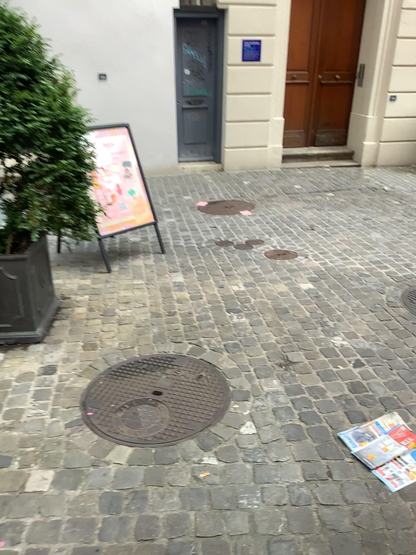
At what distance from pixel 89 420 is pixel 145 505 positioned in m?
0.56

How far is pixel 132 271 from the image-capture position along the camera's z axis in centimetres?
392

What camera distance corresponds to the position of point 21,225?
8.26 feet

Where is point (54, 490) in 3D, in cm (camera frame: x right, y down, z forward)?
(-58, 83, 175)

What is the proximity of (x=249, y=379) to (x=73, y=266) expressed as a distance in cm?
224

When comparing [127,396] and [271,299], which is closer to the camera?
[127,396]

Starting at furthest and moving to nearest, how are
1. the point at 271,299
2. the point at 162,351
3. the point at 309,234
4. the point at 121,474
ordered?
the point at 309,234 → the point at 271,299 → the point at 162,351 → the point at 121,474

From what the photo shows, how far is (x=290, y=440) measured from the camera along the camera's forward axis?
198 centimetres

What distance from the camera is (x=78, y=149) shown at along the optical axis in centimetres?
256

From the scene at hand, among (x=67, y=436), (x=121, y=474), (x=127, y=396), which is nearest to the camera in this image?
(x=121, y=474)

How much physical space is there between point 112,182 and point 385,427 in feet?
8.92

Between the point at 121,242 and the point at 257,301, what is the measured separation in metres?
1.82

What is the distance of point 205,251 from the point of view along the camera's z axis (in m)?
4.31

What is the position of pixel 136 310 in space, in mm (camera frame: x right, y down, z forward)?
(-489, 267, 3207)

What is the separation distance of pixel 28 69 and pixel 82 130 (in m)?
0.40

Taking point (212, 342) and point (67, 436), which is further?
point (212, 342)

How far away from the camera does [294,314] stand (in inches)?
121

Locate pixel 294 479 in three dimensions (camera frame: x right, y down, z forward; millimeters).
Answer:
(338, 802, 1787)

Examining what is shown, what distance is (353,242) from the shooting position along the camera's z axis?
4.42 meters

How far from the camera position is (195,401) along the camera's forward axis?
88.9 inches

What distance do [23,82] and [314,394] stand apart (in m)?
2.18

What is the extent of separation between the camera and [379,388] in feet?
7.55
